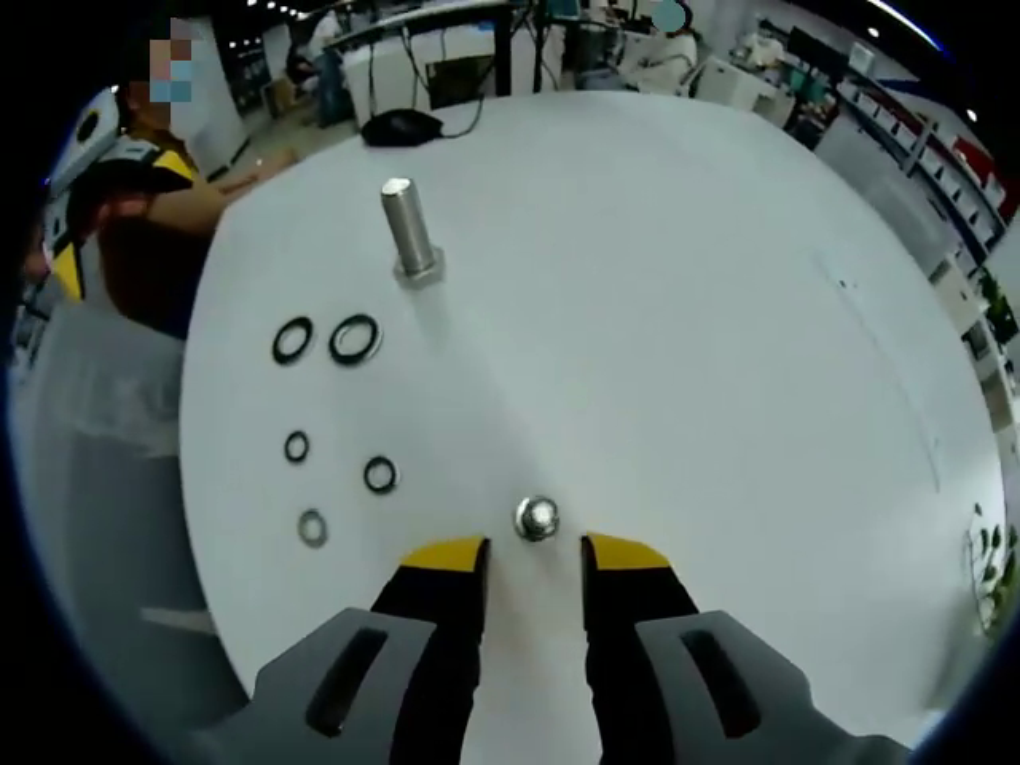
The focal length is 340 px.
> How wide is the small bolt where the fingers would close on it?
about 0.019 m
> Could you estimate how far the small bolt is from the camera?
about 0.140 m
